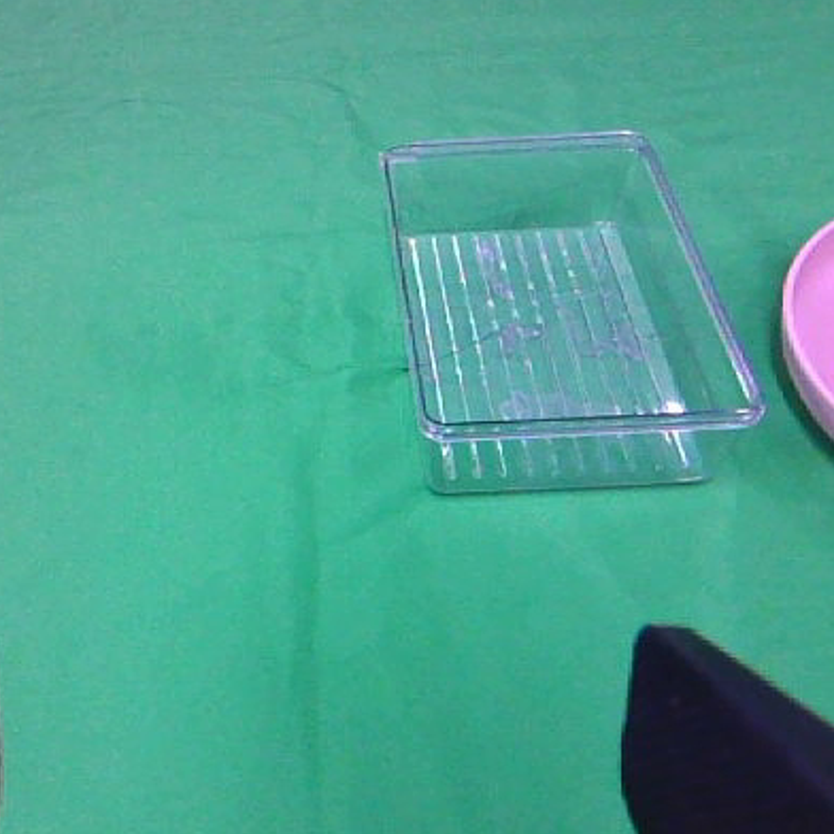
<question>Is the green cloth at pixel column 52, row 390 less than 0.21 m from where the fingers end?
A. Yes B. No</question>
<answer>B</answer>
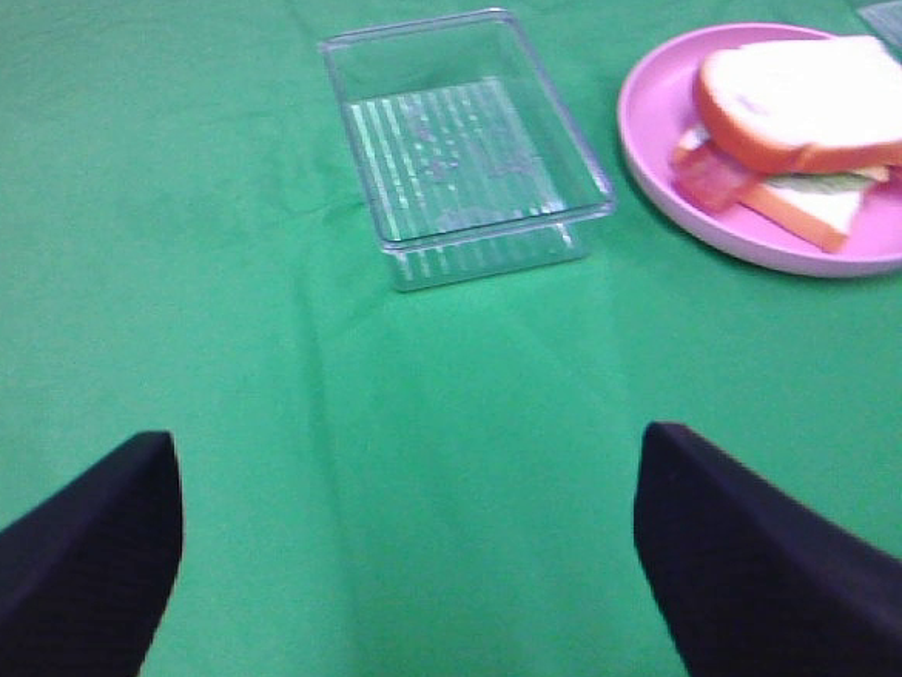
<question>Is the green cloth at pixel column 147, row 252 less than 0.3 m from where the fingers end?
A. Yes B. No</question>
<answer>B</answer>
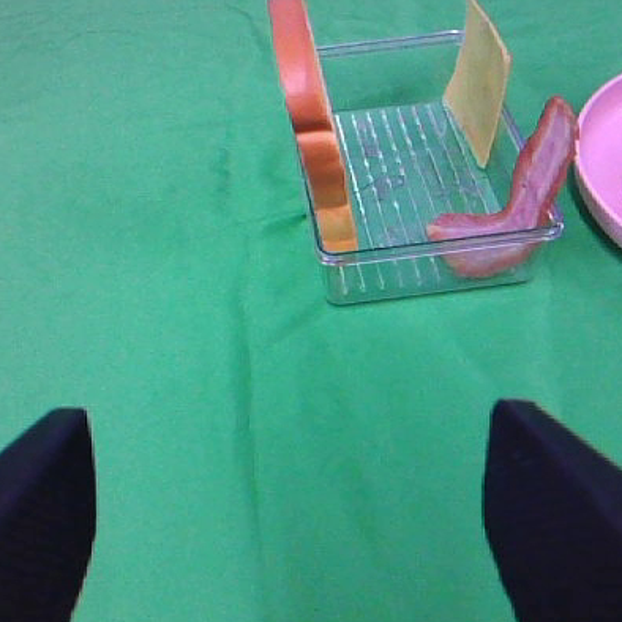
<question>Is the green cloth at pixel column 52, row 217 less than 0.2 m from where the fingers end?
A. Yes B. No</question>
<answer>B</answer>
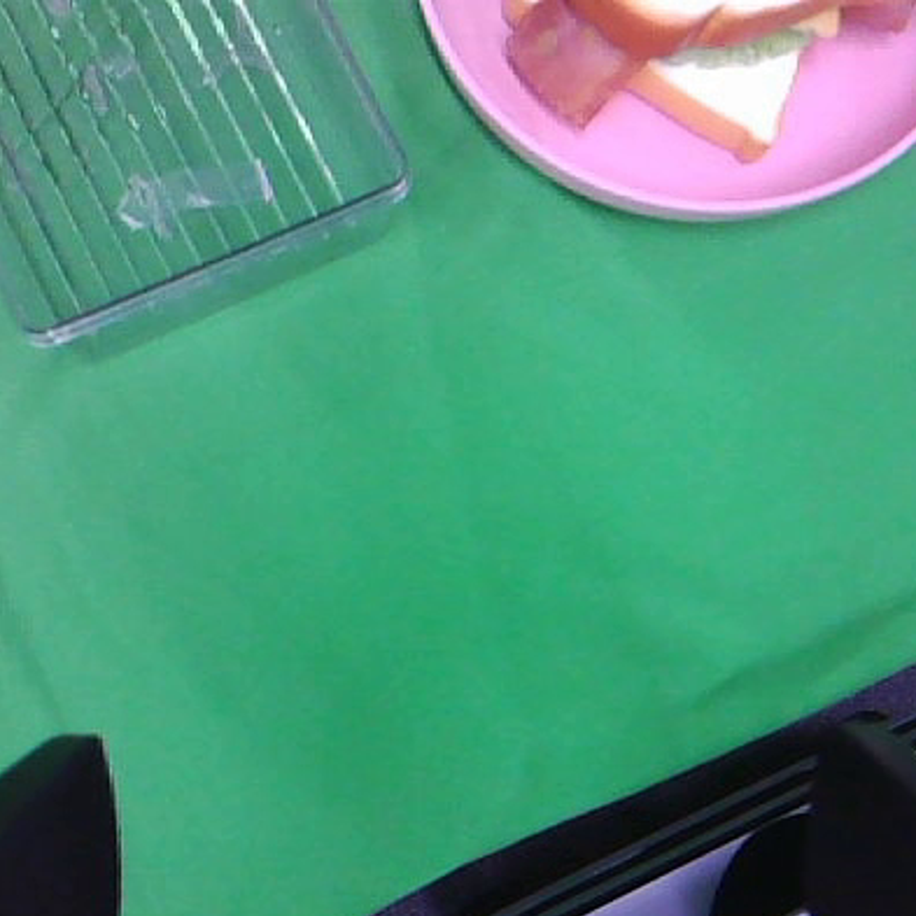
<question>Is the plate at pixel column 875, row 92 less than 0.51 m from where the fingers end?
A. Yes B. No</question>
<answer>A</answer>
